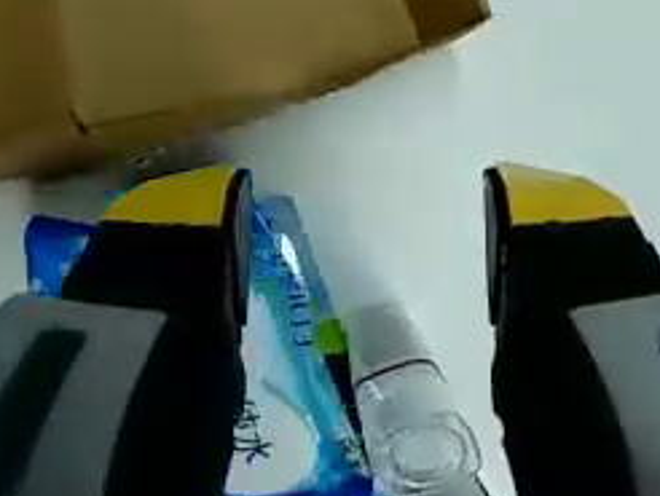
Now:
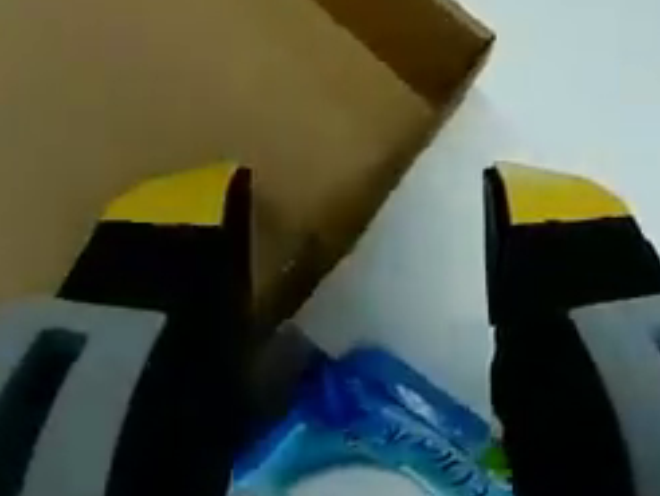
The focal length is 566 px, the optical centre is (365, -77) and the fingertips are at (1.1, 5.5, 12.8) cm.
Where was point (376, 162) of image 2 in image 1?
[366, 56]
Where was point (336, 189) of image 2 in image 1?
[330, 61]
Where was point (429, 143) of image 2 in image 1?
[398, 62]
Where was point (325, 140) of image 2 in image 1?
[341, 29]
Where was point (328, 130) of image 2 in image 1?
[346, 23]
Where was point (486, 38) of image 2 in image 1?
[485, 14]
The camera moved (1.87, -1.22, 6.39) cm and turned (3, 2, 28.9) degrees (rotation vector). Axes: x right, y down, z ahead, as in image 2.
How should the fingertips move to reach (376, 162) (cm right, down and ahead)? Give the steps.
Same point in image 1: (366, 56)
Lens distortion: too large to triangulate
Depth by eye ≈ 17.2 cm
Right of the camera ≈ 0.4 cm
Down from the camera ≈ 7.7 cm
Offset = (right, down, depth) - fingertips = (0.4, 7.7, 17.2) - (1.1, 5.5, 12.8) = (-0.7, 2.2, 4.4) cm
Between the fingers? no
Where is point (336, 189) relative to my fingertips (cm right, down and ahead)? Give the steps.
Same point in image 1: (330, 61)
Lens distortion: too large to triangulate
Depth by eye ≈ 16.5 cm
Right of the camera ≈ -0.9 cm
Down from the camera ≈ 8.4 cm
Offset = (right, down, depth) - fingertips = (-0.9, 8.4, 16.5) - (1.1, 5.5, 12.8) = (-2.0, 2.9, 3.7) cm
Between the fingers? no
